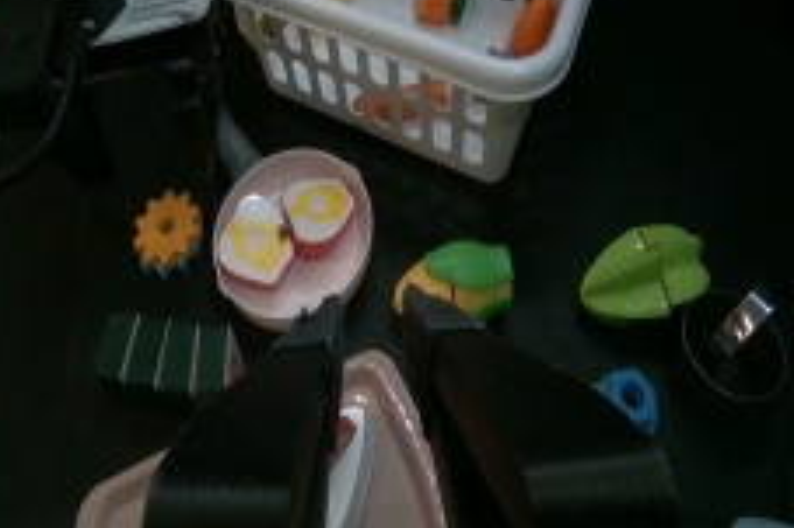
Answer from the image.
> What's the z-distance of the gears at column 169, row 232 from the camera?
About 44.1 centimeters.
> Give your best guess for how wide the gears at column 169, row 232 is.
About 5.5 centimeters.
